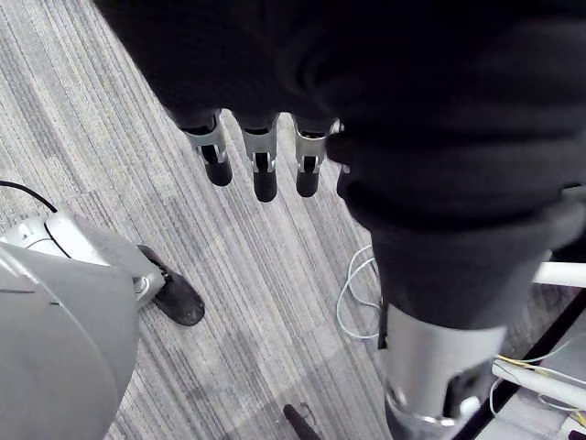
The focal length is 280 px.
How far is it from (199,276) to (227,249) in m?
0.075

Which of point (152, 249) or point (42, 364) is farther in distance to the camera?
point (152, 249)

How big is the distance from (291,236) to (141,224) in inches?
11.71

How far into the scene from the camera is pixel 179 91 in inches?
2.95

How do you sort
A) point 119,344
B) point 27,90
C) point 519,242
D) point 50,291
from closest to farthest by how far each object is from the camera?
1. point 519,242
2. point 50,291
3. point 119,344
4. point 27,90

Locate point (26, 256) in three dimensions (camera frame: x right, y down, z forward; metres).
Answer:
(-0.118, 0.012, 0.118)

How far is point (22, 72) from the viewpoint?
448 millimetres

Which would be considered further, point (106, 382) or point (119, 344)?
point (119, 344)

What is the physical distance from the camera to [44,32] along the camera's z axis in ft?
1.513

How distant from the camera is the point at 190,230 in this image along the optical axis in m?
0.538

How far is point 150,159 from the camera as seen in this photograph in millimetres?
516

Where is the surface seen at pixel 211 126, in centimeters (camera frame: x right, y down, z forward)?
(-3.8, -4.4, 11.8)

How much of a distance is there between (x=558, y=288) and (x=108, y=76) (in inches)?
59.09

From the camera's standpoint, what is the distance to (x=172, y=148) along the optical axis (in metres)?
0.531

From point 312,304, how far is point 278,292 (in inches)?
3.51

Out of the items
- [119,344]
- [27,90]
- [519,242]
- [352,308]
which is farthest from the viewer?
[352,308]

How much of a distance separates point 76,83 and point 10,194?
8.52 inches

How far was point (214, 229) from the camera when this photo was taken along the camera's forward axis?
1.822ft

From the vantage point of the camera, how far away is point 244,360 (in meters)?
0.571

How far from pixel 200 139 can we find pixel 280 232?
1.592 feet

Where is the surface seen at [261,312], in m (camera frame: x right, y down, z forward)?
(-0.081, 0.177, 0.587)

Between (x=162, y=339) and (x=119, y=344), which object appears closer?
(x=119, y=344)

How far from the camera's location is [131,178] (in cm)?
50.3
